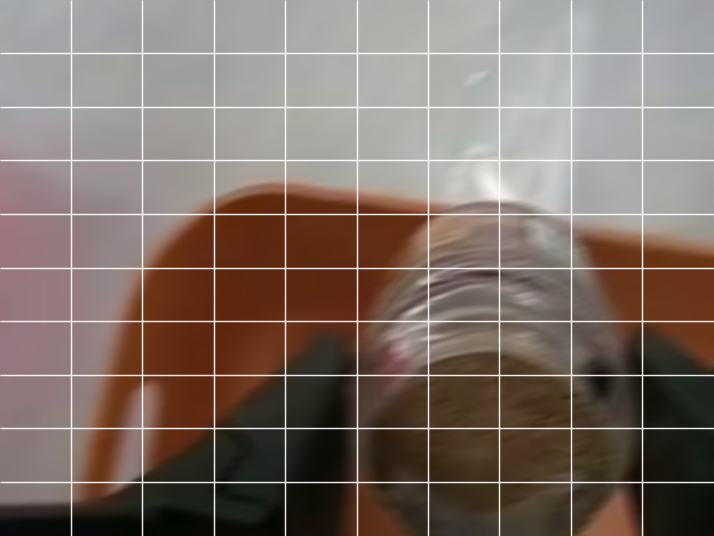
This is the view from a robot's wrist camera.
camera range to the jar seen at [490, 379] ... 3.1 in.
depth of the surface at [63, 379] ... 9.4 in.
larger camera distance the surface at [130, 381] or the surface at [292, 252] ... The surface at [292, 252].
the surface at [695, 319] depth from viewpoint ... 7.0 in.
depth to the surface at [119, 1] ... 10.6 in.
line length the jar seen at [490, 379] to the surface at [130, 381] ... 4.0 in.
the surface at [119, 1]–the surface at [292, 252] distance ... 5.7 in.
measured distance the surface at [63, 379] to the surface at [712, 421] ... 8.3 in.
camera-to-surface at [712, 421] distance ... 2.9 in.
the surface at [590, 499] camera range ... 3.3 in.
